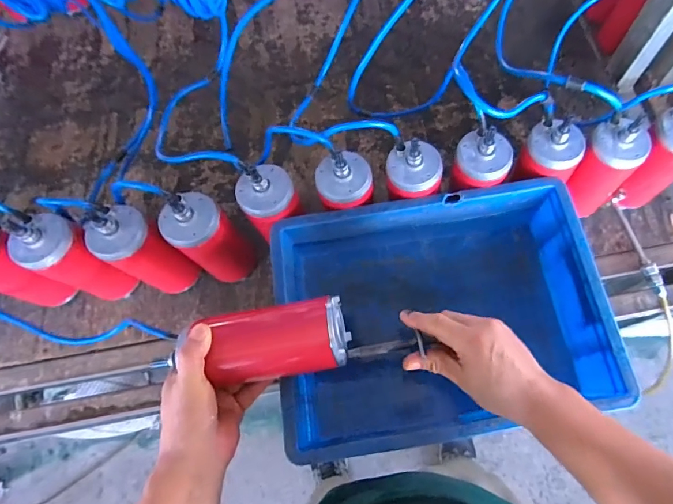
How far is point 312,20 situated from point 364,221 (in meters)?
0.530

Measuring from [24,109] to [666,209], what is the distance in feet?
3.949

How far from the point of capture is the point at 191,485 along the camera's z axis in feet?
1.289

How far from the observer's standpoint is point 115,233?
0.554 meters

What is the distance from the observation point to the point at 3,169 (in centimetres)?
83.6

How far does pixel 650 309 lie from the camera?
23.02 inches

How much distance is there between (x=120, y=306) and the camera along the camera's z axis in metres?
0.709

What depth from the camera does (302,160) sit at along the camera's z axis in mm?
768

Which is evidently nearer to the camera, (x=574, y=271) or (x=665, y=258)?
(x=574, y=271)

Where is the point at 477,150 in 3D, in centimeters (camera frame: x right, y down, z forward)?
(18.8, -13.5, 52.5)

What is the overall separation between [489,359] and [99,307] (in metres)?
0.611

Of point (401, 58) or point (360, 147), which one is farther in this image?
point (401, 58)

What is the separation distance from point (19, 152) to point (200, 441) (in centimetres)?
72.5

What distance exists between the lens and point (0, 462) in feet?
4.739

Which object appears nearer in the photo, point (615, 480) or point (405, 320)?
point (615, 480)

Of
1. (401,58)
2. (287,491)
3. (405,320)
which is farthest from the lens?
(287,491)

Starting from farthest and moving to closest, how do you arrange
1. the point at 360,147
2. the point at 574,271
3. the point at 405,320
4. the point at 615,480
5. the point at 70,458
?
1. the point at 70,458
2. the point at 360,147
3. the point at 574,271
4. the point at 405,320
5. the point at 615,480

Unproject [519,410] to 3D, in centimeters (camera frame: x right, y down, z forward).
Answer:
(17.6, 15.2, 37.8)

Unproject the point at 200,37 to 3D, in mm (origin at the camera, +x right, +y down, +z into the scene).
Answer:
(-280, -454, 907)

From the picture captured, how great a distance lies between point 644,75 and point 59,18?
3.954 ft

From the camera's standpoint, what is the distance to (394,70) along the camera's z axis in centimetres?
83.1

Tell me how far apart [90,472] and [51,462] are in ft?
0.474

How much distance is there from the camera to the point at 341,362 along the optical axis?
16.80 inches
